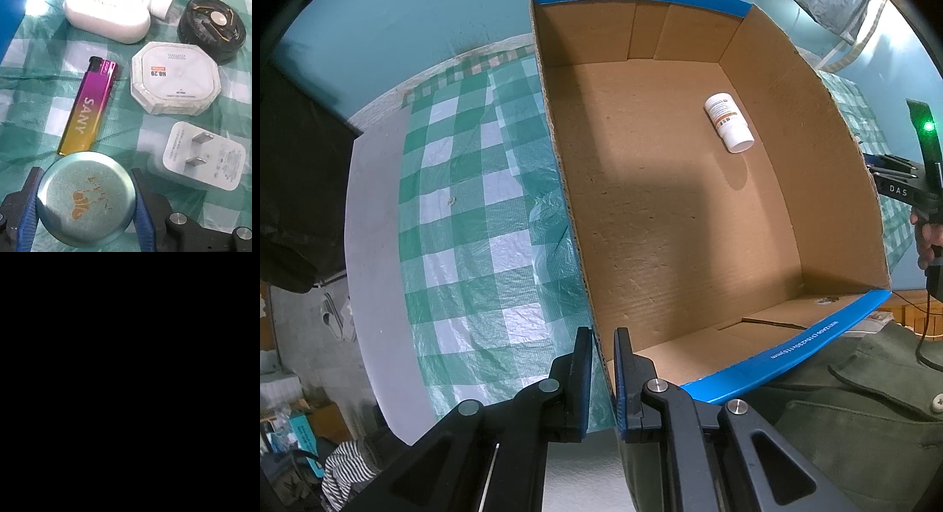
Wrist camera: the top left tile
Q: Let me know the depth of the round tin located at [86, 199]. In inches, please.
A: Looks like 3.7 inches.
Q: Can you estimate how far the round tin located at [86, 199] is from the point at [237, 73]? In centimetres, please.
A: Approximately 16.9 centimetres.
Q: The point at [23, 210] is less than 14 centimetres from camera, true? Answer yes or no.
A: Yes
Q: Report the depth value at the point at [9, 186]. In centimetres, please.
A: I'd estimate 15.1 centimetres.
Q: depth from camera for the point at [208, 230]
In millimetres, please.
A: I'd estimate 79 millimetres.
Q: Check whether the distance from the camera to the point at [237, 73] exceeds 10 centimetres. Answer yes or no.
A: Yes
